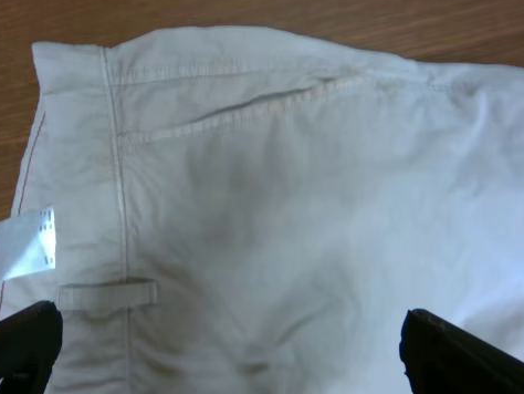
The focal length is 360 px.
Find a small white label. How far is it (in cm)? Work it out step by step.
Location: (22, 244)
Edge pixels: (13, 217), (28, 274)
Apparent span = sqrt((28 - 13)^2 + (274 - 217)^2) = 59 px
Real span ≈ 3.5 cm
Distance from the camera = focal length * real span / apparent span = 360 * 3.5 / 59 = 21.4 cm
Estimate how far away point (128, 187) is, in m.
0.212
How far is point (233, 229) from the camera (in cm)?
20.3
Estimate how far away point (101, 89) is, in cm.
21.6
